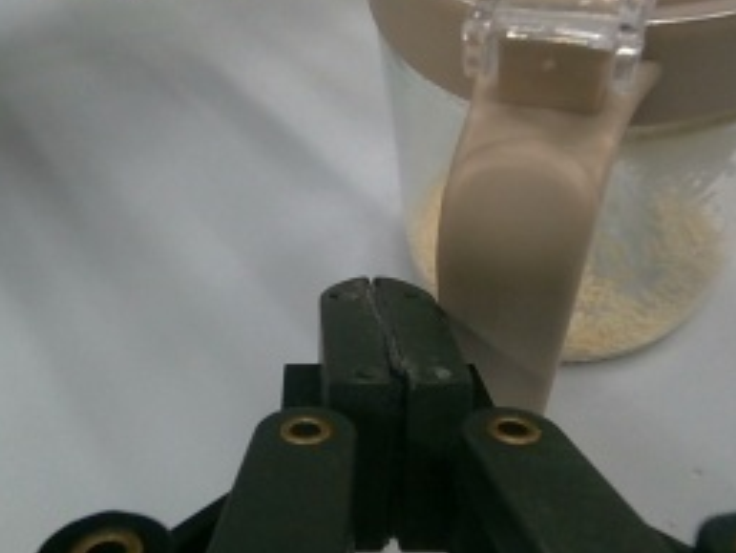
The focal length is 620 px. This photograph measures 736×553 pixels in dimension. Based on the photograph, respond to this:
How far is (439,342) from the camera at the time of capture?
0.085 meters

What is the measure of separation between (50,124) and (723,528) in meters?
0.249

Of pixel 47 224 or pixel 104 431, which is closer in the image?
pixel 104 431

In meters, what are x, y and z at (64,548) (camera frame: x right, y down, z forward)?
(-0.027, 0.024, 0.053)

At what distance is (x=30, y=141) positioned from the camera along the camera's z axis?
0.231 metres

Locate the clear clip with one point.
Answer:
[568, 4]

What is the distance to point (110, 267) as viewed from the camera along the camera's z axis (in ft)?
0.627

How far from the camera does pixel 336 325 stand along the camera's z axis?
0.091m

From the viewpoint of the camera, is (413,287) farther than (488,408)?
Yes

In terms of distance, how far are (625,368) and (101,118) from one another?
0.198 meters

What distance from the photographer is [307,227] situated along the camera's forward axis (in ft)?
0.616

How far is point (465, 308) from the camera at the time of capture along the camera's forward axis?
89 millimetres

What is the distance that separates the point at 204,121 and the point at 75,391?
4.12 inches

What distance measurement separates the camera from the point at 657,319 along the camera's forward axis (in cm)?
15.1

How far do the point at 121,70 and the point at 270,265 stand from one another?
12.3 cm

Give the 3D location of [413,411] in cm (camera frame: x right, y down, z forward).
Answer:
(0.5, 1.7, 7.7)

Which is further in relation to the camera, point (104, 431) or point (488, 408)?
point (104, 431)

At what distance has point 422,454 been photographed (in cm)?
7.7
